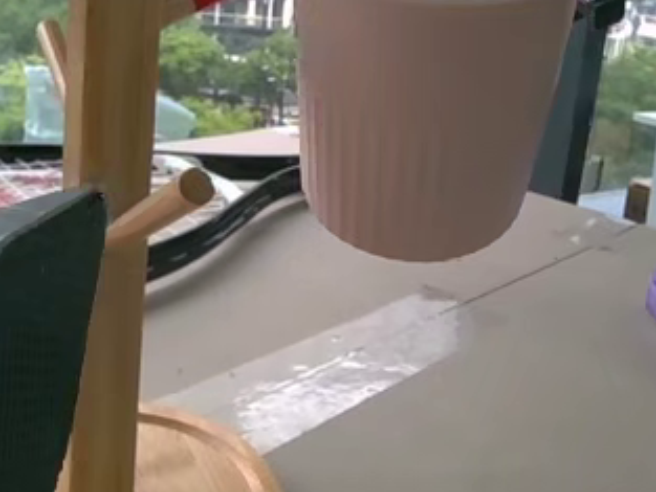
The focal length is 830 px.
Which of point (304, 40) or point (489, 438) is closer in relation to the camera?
point (304, 40)

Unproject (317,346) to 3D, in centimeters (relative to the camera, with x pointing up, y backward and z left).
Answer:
(-5.2, -44.6, 0.6)

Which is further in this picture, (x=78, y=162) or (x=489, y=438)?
(x=489, y=438)

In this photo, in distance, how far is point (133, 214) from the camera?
213 mm

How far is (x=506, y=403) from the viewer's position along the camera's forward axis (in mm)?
408

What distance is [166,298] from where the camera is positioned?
47.7 cm

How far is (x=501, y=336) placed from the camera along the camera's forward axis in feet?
1.579

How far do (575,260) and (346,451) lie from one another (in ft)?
1.060

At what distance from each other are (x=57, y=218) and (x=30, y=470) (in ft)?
0.082

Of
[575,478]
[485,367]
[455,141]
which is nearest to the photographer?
[455,141]

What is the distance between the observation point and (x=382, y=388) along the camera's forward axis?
0.409 m

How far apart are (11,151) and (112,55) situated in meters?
0.434

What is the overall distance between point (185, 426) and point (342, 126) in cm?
16.7

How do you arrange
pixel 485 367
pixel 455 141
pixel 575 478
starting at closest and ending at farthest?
pixel 455 141 < pixel 575 478 < pixel 485 367

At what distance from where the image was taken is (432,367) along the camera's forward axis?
0.437 metres

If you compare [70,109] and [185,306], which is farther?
[185,306]

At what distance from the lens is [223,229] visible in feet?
1.818

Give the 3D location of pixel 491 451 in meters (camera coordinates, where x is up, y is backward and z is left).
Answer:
(-0.088, -0.366, -0.070)

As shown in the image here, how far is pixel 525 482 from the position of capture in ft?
1.129

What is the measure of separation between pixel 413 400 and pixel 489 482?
0.067m

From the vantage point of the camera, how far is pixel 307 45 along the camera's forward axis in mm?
221

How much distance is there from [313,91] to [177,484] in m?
0.160

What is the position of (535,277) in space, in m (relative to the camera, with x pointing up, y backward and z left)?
(-0.021, -0.575, -0.142)
